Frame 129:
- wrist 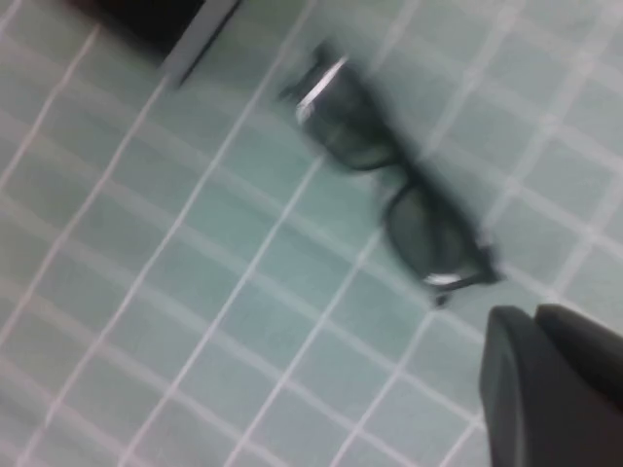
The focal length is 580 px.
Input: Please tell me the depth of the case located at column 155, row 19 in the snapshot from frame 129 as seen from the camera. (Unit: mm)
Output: About 311 millimeters.
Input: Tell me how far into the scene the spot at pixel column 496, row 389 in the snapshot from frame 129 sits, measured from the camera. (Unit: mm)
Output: About 111 millimeters.
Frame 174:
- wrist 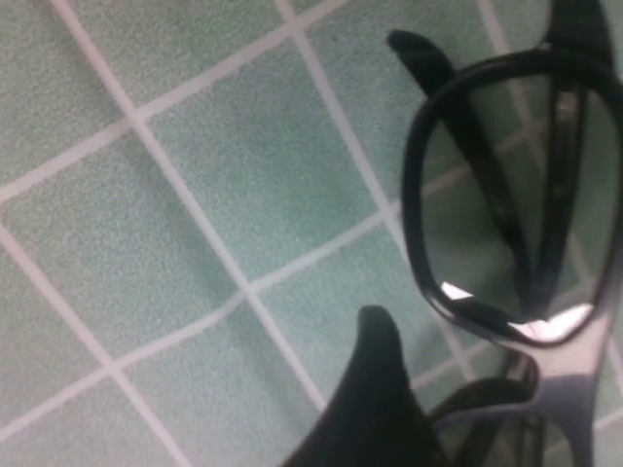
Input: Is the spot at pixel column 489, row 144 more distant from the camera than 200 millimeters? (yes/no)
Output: No.
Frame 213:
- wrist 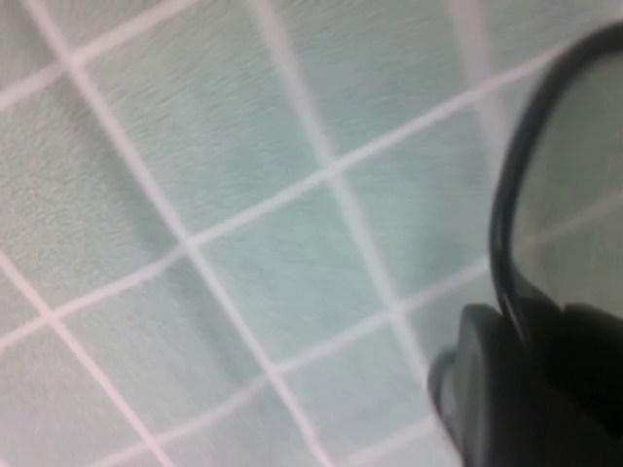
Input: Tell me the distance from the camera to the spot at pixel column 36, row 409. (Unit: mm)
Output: About 160 millimeters.
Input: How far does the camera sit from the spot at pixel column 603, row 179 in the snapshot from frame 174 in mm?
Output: About 147 millimeters.
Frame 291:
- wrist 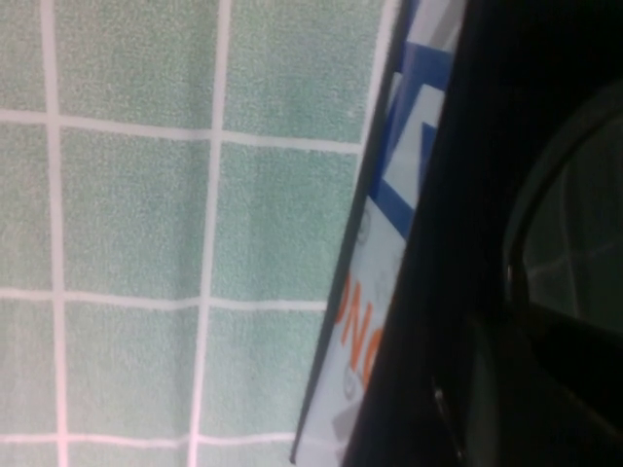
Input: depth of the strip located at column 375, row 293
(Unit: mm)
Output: About 145 millimeters.
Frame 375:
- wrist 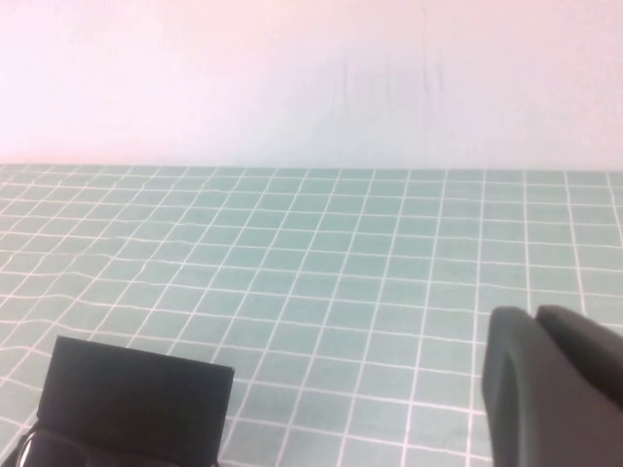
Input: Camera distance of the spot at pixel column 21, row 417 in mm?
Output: About 528 millimeters.
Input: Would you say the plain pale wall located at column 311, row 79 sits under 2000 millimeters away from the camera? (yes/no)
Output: Yes.
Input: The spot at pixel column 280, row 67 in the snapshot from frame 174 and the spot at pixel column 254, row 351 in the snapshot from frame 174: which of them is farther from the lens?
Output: The spot at pixel column 254, row 351 in the snapshot from frame 174.
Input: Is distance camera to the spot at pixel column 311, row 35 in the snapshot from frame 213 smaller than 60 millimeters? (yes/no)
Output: No.
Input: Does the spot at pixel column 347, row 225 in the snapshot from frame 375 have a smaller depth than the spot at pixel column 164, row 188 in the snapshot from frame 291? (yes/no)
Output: No.
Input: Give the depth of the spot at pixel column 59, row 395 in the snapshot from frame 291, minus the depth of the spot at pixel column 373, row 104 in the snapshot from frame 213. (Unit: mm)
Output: 30 millimeters.
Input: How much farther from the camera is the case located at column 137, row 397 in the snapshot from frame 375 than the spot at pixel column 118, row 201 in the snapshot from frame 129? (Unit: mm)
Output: 130 millimeters.
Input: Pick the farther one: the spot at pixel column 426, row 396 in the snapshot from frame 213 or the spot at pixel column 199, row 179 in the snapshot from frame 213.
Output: The spot at pixel column 426, row 396 in the snapshot from frame 213.
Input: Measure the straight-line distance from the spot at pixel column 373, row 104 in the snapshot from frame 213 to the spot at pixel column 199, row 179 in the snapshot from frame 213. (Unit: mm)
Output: About 45 millimeters.
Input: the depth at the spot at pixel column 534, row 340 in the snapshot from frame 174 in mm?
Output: About 133 millimeters.
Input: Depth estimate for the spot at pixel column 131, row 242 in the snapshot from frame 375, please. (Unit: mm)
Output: About 743 millimeters.
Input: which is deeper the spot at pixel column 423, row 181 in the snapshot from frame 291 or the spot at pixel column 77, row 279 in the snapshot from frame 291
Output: The spot at pixel column 77, row 279 in the snapshot from frame 291.
